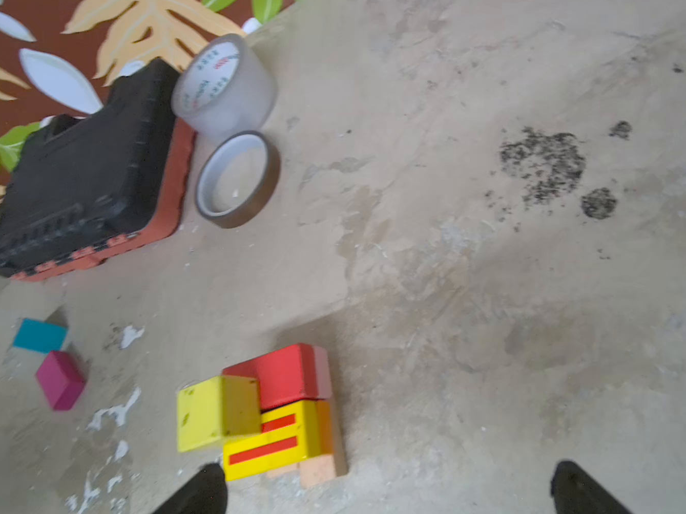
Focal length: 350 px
Using the red block at x=290, y=372 as the anchor, say whether the magenta block at x=61, y=381 is right or left of it in the image.
[a] right
[b] left
b
From the camera's point of view, does the red block at x=290, y=372 need to move closer or farther to get to the magenta block at x=61, y=381?
[a] farther
[b] closer
a
